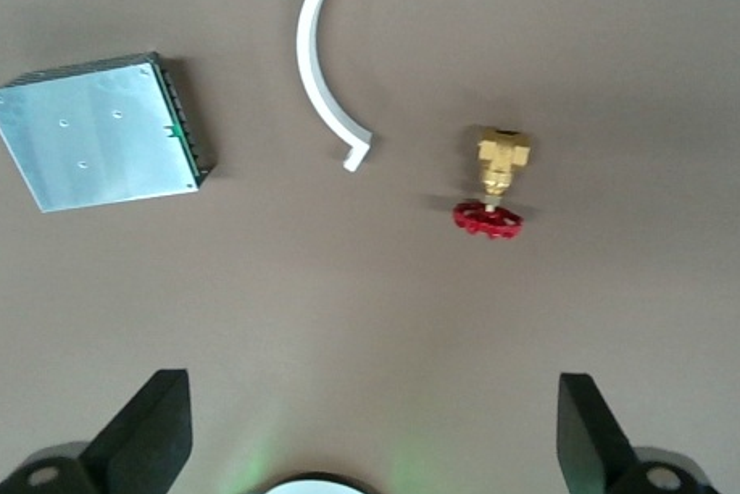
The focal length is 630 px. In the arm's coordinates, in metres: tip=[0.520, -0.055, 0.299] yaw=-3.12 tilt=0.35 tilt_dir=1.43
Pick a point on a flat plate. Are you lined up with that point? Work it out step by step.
Flat plate: at (97, 129)
Spot straight below the gripper: (422, 75)
Offset right in the picture ≈ -0.226 m
Offset up in the picture ≈ -0.027 m
Picture right, in the arm's axes = (cos(yaw), sin(yaw)) = (cos(-3.12), sin(-3.12)) = (-1.000, -0.022)
Picture up, in the arm's axes = (-sin(yaw), cos(yaw)) = (0.022, -1.000)
Move = offset right × picture right + offset up × picture up = -0.226 × (-1.000, -0.022) + (-0.027) × (0.022, -1.000) = (0.225, 0.032) m
Goal = tip + move = (0.520, -0.055) + (0.225, 0.032) = (0.745, -0.023) m
Distance to move = √(0.225² + 0.032²) = 0.227 m
Lined up (within 0.02 m)? 0.227 ≥ 0.02, so no
